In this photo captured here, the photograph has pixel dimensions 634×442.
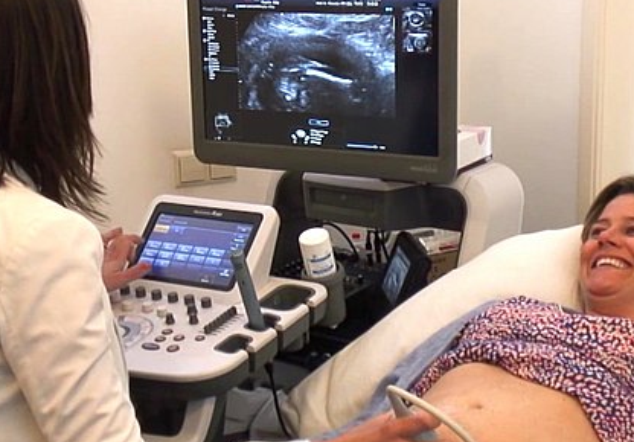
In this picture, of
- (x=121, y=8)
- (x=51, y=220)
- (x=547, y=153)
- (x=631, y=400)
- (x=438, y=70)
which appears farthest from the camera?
(x=547, y=153)

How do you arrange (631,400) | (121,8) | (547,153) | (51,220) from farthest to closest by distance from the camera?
(547,153) > (121,8) > (631,400) > (51,220)

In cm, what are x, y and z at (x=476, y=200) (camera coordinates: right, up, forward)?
(31, 4, 197)

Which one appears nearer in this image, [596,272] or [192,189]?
[596,272]

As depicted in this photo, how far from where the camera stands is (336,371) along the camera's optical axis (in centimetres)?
185

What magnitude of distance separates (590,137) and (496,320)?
26.7 inches

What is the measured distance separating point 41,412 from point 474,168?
3.94 ft

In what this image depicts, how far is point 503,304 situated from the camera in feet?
5.83

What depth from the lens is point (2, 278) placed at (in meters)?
1.01

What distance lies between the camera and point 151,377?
1.48 meters

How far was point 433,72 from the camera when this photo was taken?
1845 mm

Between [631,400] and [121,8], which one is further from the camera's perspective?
[121,8]

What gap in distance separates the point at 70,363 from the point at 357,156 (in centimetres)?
100

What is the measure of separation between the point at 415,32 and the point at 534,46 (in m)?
0.80

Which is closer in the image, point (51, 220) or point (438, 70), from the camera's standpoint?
point (51, 220)

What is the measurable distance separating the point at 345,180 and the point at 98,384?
1.06 meters

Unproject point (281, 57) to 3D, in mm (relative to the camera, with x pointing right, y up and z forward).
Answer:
(-71, 322, 1971)

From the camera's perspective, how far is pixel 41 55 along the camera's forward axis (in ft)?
3.52

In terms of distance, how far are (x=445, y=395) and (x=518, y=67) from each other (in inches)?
48.7

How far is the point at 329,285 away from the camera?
182 centimetres

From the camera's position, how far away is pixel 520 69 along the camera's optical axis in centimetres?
259

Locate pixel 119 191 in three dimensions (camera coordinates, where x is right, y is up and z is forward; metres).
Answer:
(-0.45, 0.07, 2.27)

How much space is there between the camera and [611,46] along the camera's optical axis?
213cm
